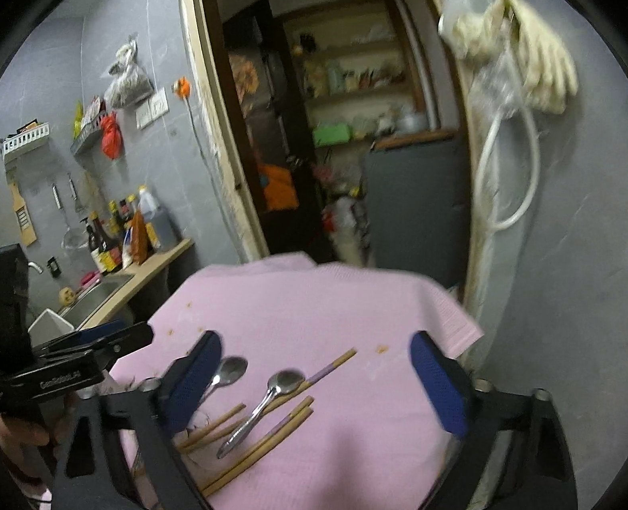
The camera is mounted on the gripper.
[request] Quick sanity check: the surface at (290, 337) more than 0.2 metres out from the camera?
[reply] Yes
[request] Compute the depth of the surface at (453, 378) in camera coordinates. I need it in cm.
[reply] Seen from the camera, the surface at (453, 378) lies at a depth of 6.9 centimetres.
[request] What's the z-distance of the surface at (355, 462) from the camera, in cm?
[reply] The camera sees the surface at (355, 462) at a depth of 14.8 centimetres.
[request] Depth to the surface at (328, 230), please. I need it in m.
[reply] From the viewpoint of this photo, the surface at (328, 230) is 1.615 metres away.
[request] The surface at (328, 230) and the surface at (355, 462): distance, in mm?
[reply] As the crow flies, the surface at (328, 230) to the surface at (355, 462) is 1505 millimetres.
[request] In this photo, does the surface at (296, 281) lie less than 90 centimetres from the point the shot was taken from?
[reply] Yes
